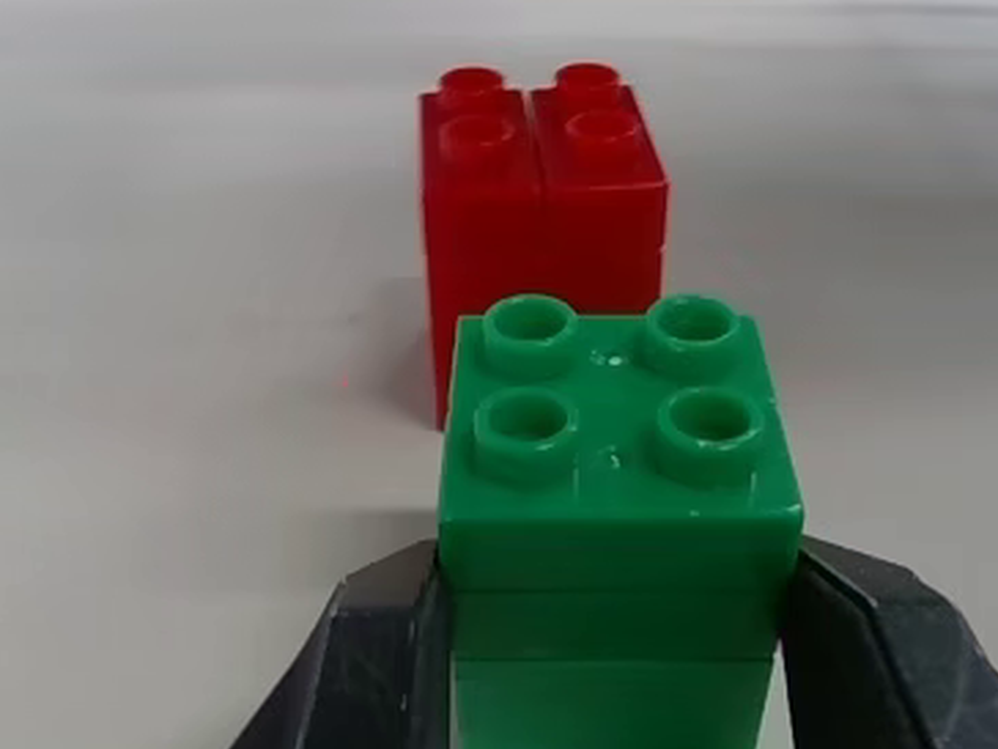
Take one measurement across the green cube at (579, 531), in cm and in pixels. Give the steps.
True size ≈ 3.1 cm
Endpoints: (440, 530), (802, 534)
Size in the image = √((802 - 440)² + (534 - 530)²) = 362 px
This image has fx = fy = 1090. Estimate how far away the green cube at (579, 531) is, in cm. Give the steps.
Depth = focal length × true size / size in the image = 1090 × 3.1 / 362 = 9.3 cm
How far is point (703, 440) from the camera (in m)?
0.094
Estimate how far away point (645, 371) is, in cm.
11.0
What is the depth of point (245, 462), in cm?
14.5
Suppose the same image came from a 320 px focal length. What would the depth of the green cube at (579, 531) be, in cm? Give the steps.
Depth = focal length × true size / size in the image = 320 × 3.1 / 362 = 2.7 cm
